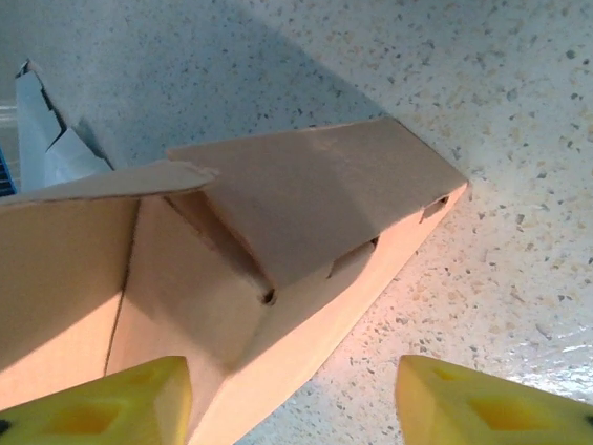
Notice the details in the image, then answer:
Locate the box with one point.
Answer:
(359, 285)

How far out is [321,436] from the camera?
0.803ft

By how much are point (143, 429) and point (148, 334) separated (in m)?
0.047

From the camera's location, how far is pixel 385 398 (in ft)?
0.659

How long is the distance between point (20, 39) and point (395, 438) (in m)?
0.566

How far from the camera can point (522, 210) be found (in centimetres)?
13.7

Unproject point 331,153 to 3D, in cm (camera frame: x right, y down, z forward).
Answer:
(1.0, -2.0, 12.2)

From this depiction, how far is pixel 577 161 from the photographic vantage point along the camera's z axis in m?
0.123

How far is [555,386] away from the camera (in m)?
0.143

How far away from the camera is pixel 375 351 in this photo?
0.199 metres

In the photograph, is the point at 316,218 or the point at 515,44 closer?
the point at 316,218

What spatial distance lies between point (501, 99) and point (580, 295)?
6.8cm

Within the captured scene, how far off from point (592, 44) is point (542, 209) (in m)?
0.049

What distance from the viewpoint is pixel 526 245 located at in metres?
0.139

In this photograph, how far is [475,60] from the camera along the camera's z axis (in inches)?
5.37

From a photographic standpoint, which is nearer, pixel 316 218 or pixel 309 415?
pixel 316 218

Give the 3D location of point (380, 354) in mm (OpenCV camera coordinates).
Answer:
(40, 63, 197)

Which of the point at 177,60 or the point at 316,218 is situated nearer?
the point at 316,218
